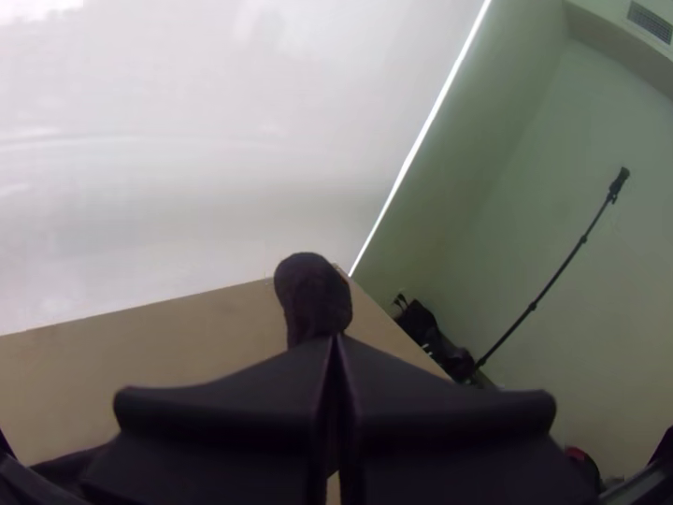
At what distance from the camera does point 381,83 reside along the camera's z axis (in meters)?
0.64

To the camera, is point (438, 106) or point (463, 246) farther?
point (463, 246)

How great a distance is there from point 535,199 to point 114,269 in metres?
1.72

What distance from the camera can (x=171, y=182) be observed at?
1.561 ft

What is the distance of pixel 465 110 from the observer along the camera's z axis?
921 millimetres

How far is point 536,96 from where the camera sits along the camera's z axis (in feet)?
4.00

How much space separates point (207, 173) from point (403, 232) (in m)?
0.81

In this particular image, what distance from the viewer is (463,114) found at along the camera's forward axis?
925 millimetres

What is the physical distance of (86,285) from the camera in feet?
1.49

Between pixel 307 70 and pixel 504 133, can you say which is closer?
pixel 307 70

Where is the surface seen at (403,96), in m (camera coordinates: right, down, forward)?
(0.164, -0.381, 0.712)

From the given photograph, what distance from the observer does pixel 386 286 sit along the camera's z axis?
142.1cm

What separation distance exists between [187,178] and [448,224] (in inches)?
48.19

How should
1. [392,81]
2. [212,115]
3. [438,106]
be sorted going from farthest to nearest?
1. [438,106]
2. [392,81]
3. [212,115]

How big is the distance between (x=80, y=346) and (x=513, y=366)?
1907 mm

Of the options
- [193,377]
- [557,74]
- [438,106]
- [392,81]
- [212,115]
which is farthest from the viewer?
[557,74]

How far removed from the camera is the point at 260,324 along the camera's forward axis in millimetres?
519

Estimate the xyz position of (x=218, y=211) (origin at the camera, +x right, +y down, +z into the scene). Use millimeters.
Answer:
(-225, -78, 584)

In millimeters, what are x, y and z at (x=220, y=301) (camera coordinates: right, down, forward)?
(-200, 84, 524)

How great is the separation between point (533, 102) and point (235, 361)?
1.64 meters

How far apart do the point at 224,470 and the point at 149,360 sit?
17.16 inches

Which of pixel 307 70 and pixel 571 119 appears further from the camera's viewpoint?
pixel 571 119

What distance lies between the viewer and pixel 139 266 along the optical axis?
52.3 cm
